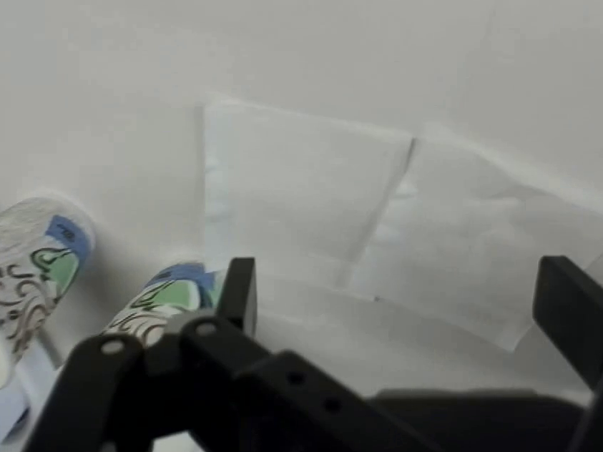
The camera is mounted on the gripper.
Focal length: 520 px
<question>the flatter napkin located at 305,170 how wide
Report lengths in centimetres. Roughly is fine. Reply in plain English.</question>
<answer>About 11 centimeters, judging by the image.</answer>
<question>Give the depth of the flatter napkin located at 305,170 relative to the camera. Report lengths in centimetres. Roughly is fine. Reply in plain English.</question>
<answer>Estimated at 32 centimeters.</answer>
